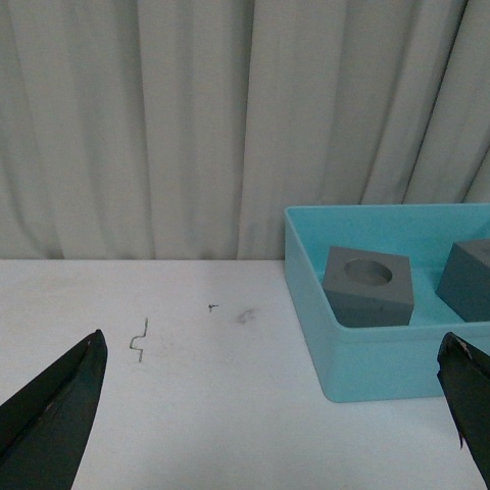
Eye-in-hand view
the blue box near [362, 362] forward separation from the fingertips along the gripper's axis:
0.18 m
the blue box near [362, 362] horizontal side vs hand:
Right
